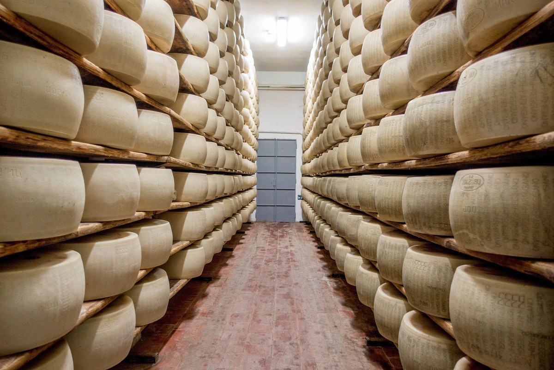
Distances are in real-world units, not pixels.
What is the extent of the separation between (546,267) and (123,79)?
63.1 inches

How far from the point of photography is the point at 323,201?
424 cm

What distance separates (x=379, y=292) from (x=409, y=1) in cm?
137

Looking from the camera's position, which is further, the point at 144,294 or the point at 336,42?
the point at 336,42

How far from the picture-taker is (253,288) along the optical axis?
2963 mm

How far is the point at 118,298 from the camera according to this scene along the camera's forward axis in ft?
5.08

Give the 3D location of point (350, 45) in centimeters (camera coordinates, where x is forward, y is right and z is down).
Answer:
(254, 55, -104)

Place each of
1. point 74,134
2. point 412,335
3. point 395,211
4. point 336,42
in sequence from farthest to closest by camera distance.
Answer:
point 336,42 → point 395,211 → point 412,335 → point 74,134

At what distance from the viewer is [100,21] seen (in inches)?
43.3

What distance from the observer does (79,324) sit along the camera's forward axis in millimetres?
1254

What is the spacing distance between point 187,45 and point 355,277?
6.51ft

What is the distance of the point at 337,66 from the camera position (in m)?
3.30

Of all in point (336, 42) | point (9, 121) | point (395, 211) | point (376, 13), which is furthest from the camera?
point (336, 42)

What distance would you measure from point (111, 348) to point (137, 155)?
0.82 m

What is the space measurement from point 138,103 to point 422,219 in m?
1.60

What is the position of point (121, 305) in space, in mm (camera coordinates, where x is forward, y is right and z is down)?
(1441, -659, 512)

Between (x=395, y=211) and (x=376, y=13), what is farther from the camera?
(x=376, y=13)

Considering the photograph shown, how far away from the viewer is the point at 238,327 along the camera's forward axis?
2.17 m

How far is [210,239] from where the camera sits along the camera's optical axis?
9.55 feet

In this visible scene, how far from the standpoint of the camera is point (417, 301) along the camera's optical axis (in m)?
1.30

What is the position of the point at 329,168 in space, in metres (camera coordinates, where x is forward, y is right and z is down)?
(3.64, 0.57, -0.18)

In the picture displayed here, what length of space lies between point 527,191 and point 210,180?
237 cm

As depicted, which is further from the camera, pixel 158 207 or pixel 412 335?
pixel 158 207
